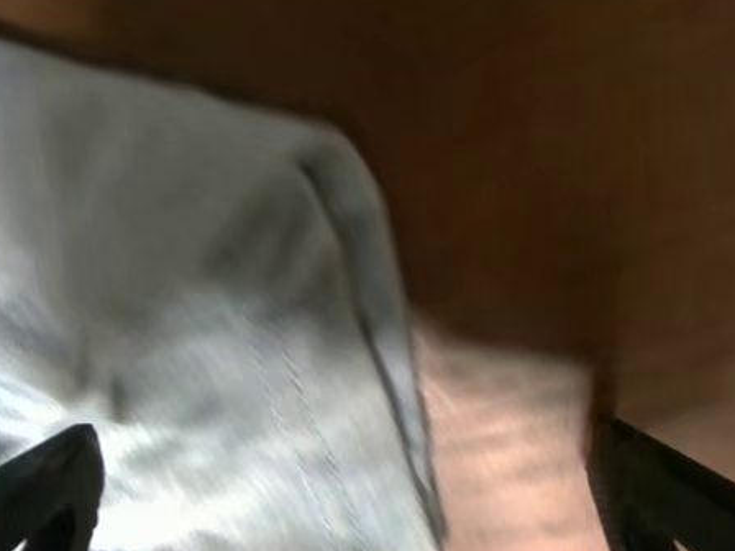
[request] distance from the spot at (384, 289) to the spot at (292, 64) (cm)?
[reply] ~3.8 centimetres
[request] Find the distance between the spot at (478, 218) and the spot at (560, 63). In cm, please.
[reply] ~2.4 centimetres
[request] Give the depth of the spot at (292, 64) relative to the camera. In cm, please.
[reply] ~7.7 centimetres
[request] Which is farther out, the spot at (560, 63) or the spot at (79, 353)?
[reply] The spot at (79, 353)
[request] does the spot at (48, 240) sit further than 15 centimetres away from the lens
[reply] No
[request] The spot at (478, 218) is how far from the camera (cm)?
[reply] ~8.4 centimetres
